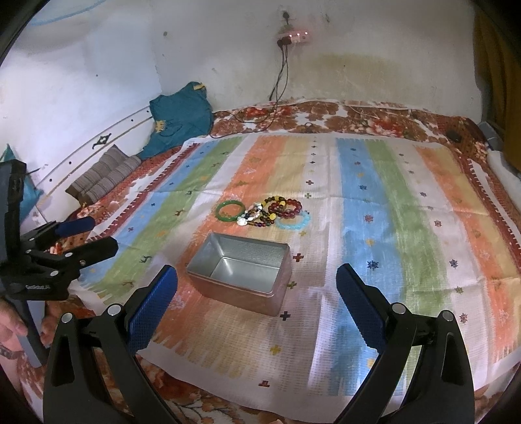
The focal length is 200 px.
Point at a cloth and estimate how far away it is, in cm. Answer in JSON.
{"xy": [183, 115], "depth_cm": 100.6}
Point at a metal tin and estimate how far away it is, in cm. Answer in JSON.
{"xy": [245, 273], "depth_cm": 34.1}
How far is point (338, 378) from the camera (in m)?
0.175
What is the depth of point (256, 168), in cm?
61.5
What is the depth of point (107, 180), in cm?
71.9
